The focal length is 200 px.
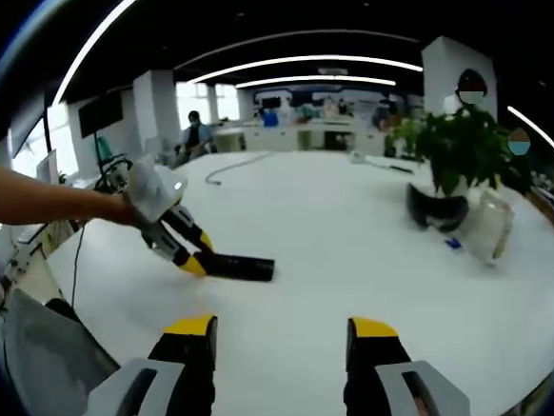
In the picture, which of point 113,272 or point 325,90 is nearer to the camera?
point 113,272

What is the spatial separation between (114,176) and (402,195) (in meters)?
2.39

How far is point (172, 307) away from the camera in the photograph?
0.833 ft

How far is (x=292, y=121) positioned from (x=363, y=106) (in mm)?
2226

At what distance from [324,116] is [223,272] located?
4.43 meters

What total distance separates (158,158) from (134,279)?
9.212 feet

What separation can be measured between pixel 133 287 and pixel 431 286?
0.53 meters

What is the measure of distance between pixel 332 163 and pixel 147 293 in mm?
832

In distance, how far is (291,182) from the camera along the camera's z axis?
26.55 inches

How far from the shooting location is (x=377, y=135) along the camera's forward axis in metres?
2.17

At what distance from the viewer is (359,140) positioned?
7.522 feet

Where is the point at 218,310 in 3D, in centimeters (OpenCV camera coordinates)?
(-8.4, 14.5, 25.2)

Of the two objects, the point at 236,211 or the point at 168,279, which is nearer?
the point at 168,279

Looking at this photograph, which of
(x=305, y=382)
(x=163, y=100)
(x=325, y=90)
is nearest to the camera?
(x=305, y=382)

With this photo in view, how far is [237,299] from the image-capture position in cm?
27.0

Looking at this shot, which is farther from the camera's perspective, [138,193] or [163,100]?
[163,100]

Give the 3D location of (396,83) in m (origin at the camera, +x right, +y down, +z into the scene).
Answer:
(2.873, -3.114, 3.583)

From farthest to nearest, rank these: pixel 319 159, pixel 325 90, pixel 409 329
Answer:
pixel 325 90, pixel 319 159, pixel 409 329

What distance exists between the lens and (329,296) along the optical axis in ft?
0.86

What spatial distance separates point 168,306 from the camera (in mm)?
256

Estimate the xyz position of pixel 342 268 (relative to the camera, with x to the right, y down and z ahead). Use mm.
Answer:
(107, 99, 308)

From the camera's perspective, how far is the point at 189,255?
293 mm

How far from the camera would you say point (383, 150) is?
220.5cm
